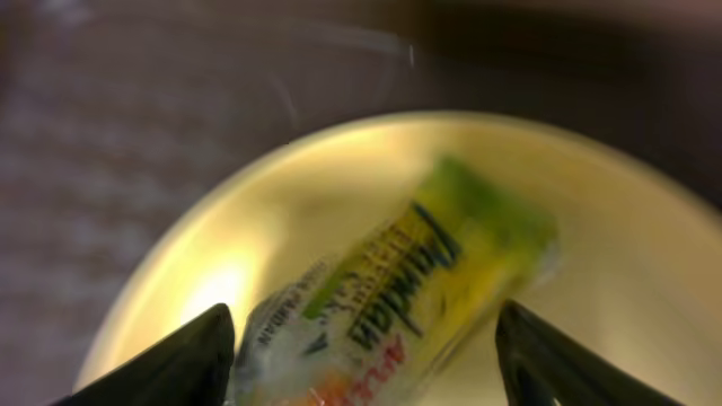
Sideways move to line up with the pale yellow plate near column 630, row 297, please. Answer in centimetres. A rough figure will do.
right 8 cm
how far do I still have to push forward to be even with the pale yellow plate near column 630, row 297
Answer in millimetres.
12 mm
